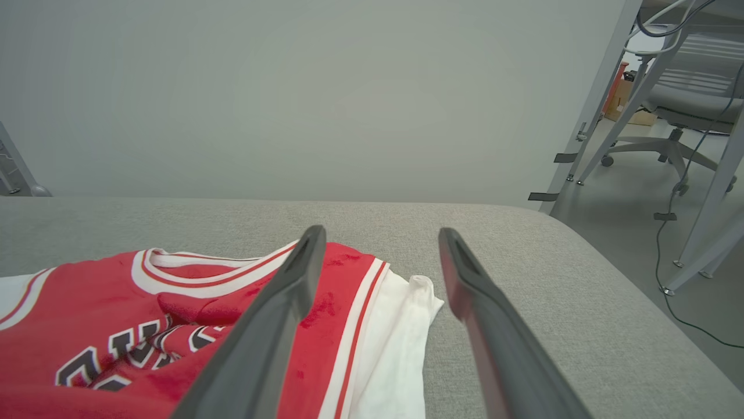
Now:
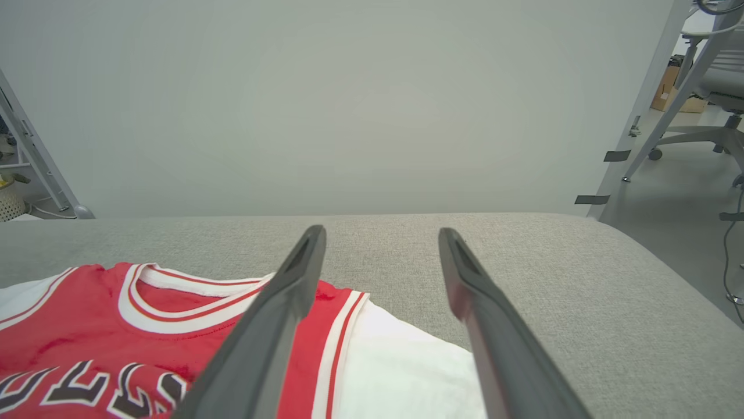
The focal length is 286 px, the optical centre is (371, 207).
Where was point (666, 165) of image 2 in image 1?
[616, 171]
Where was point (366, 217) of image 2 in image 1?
[337, 203]
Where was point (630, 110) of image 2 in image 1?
[577, 117]
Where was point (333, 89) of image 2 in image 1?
[310, 80]
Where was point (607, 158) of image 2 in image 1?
[556, 159]
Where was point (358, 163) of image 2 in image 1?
[332, 153]
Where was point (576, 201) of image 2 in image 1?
[529, 198]
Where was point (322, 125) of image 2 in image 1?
[298, 115]
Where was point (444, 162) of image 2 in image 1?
[412, 156]
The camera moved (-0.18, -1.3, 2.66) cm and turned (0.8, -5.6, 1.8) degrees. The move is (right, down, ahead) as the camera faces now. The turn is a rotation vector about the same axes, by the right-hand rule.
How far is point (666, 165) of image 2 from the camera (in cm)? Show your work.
Match in image 1: (616, 171)
Lens distortion: too large to triangulate
Estimated depth ≈ 167.1 cm
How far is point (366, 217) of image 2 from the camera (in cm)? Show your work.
Match in image 1: (337, 203)
Lens distortion: small
Without the rotation = (337, 203) rotated by (-0.8, 5.6, -1.8) degrees = (365, 208)
Shift in y = 208 − 217 = -9 px, too small to triangulate
Estimated depth ≈ 36.6 cm
